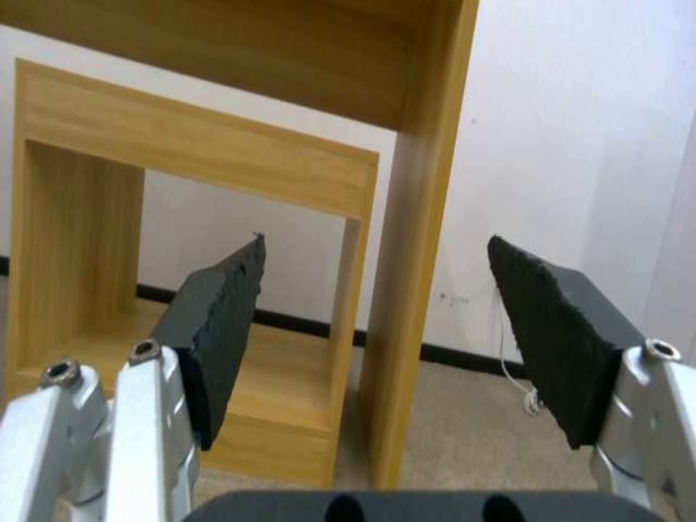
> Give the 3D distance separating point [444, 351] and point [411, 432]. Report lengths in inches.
19.7 inches
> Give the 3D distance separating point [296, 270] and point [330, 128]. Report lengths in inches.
15.8 inches
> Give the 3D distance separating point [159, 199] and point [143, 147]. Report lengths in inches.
27.7 inches
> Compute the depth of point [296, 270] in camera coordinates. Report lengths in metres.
1.291 metres
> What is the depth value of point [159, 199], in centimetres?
122.5 centimetres
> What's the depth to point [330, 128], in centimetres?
123.4 centimetres
